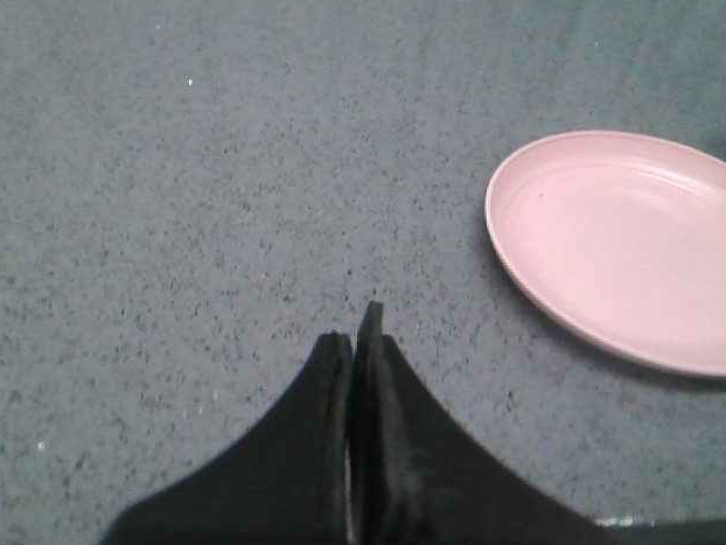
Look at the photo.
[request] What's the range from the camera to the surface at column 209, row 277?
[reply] I'd say 32.5 cm.
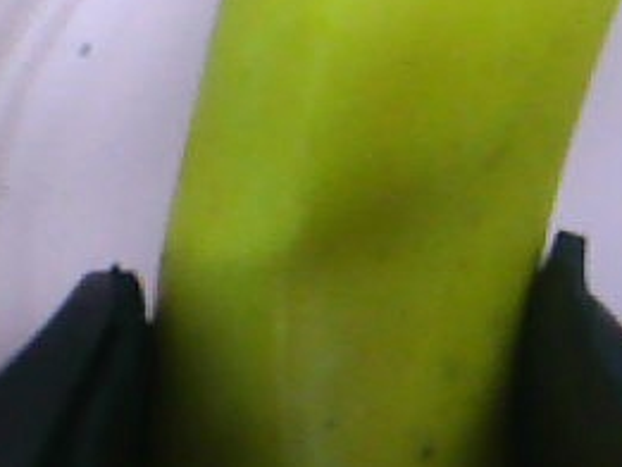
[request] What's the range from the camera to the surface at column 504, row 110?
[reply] I'd say 10.4 cm.
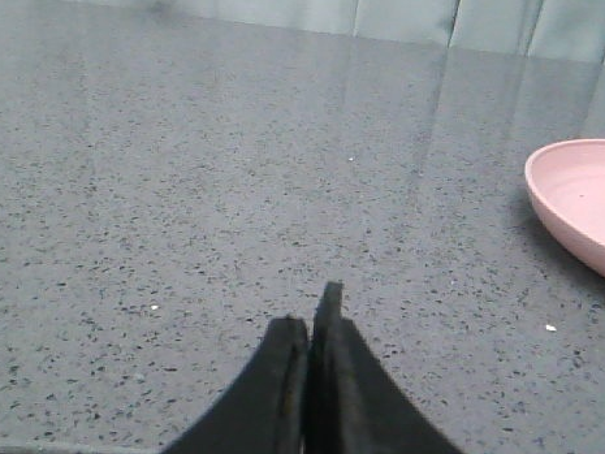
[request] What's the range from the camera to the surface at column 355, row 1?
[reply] I'd say 72.9 cm.
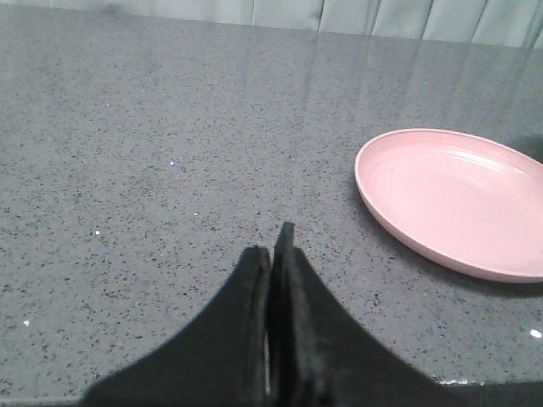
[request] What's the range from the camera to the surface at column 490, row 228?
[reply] I'd say 37.3 cm.
